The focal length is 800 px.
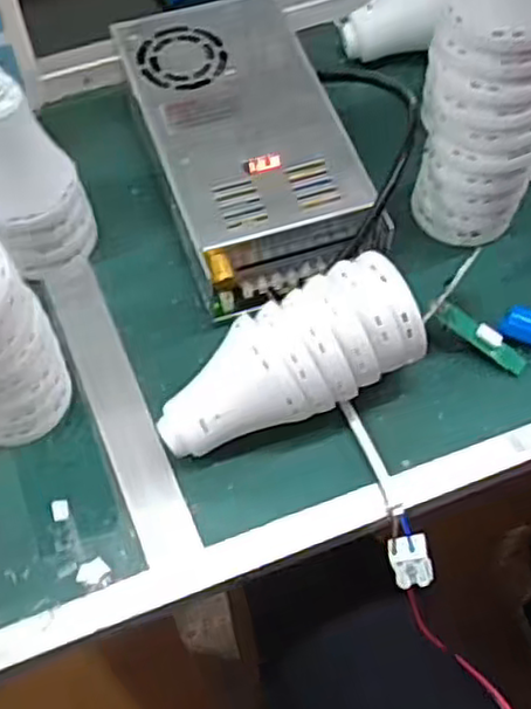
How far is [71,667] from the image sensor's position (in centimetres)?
104.7

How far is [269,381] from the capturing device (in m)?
0.414

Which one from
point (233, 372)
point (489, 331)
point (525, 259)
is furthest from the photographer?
point (525, 259)

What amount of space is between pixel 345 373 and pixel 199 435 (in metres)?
0.085

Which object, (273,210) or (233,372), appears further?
(273,210)

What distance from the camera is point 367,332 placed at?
425 mm

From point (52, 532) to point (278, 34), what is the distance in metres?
0.354

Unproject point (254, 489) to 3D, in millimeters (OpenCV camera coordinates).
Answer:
(-6, 77, 441)

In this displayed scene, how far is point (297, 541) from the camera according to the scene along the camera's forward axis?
423 millimetres

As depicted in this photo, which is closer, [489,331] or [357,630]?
[489,331]

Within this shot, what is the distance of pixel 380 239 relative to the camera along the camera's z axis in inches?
19.21

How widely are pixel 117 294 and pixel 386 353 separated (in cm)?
18.2

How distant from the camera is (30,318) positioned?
0.413m

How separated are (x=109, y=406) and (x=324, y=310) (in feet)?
0.462

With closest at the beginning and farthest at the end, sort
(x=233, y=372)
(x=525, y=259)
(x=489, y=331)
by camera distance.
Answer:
(x=233, y=372), (x=489, y=331), (x=525, y=259)

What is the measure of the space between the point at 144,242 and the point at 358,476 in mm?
211

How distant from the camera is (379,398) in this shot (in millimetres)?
466

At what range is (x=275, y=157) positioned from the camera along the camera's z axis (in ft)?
1.649

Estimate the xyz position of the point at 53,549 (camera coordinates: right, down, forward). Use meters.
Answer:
(-0.115, 0.106, 0.420)

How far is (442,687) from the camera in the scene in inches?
20.30

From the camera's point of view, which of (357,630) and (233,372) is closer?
(233,372)

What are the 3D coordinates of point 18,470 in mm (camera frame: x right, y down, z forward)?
(-140, 67, 448)

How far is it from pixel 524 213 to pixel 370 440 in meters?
0.205
